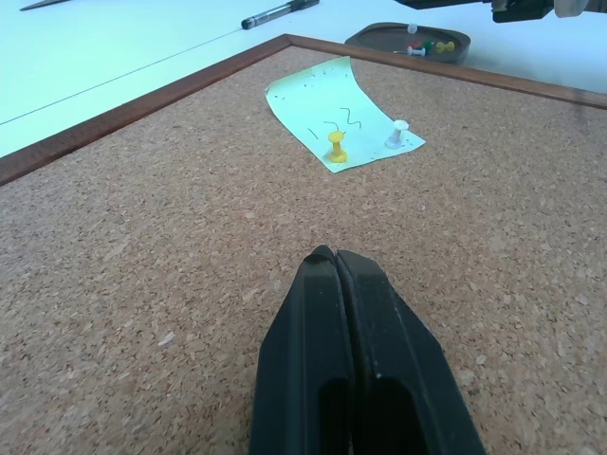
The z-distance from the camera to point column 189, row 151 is 16.6 centimeters.
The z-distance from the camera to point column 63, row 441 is 7.9 centimeters.
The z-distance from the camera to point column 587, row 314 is 10.4 centimeters.
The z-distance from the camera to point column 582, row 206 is 13.8 centimeters.
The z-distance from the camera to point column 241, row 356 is 9.4 centimeters.
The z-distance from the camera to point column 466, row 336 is 9.9 centimeters.
